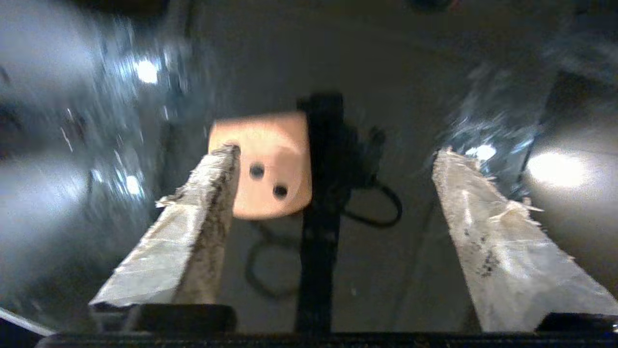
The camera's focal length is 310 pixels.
1. Point (134, 70): less than 14 centimetres from camera?
No
2. Distance between point (371, 147) and point (164, 43) please
Report lengths in cm.
Approximately 15.4 centimetres.
3. For this image, determine the depth of point (164, 43). Report lengths in cm.
Approximately 20.3 centimetres.
